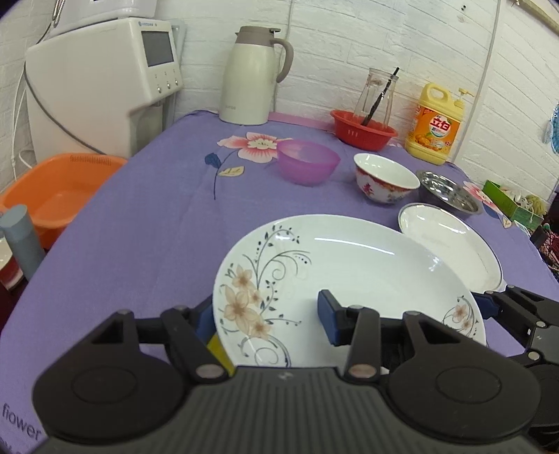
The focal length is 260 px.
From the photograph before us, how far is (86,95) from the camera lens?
1.346ft

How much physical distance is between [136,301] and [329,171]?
1.009ft

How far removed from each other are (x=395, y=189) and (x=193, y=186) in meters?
0.282

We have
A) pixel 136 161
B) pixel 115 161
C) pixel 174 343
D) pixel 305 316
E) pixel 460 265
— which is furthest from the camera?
pixel 115 161

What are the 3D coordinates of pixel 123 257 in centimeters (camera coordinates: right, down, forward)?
(-16.0, 2.5, 21.5)

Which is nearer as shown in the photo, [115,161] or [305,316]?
[305,316]

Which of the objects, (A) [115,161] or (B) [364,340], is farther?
(A) [115,161]

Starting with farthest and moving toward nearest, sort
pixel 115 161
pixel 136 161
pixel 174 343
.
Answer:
pixel 115 161 > pixel 136 161 > pixel 174 343

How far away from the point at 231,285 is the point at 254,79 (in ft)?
1.817

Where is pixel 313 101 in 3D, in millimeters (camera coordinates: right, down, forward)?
(74, -380, 693)

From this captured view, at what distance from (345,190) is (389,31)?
57.1cm

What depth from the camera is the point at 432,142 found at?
2.124ft

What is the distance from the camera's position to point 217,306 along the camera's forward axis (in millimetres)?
119

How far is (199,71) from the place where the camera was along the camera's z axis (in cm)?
61.7

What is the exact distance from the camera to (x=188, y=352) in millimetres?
67

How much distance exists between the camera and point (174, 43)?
537 mm

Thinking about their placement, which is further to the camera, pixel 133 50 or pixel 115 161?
pixel 115 161

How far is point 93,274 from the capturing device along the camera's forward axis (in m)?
0.190

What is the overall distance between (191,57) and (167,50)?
3.66 inches

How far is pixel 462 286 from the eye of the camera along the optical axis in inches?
6.23

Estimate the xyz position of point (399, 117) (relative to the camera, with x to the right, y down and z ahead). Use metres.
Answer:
(0.351, -0.362, 0.714)

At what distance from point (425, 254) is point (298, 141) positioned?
304mm

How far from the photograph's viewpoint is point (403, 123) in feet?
2.383
